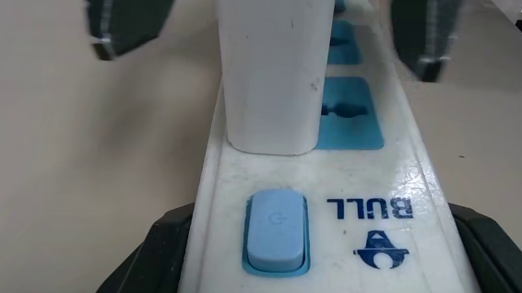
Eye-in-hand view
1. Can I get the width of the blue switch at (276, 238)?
1.2 cm
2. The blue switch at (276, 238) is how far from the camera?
6.9 cm
